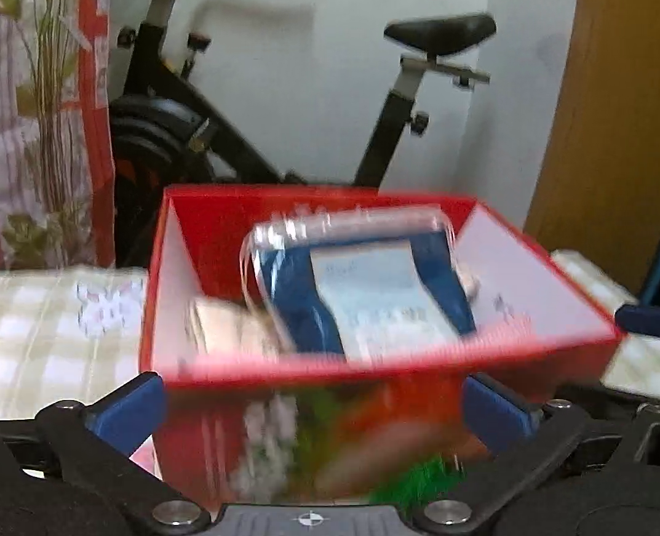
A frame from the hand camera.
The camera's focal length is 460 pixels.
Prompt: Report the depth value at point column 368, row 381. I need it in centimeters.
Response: I'd estimate 19.9 centimeters.

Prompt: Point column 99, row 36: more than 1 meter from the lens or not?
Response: Nope.

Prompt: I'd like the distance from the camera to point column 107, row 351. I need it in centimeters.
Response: I'd estimate 34.6 centimeters.

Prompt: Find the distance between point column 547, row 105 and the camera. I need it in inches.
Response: The depth is 28.8 inches.

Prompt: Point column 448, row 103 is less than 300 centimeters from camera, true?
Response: Yep.

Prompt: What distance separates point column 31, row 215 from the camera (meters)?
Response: 0.611 meters.

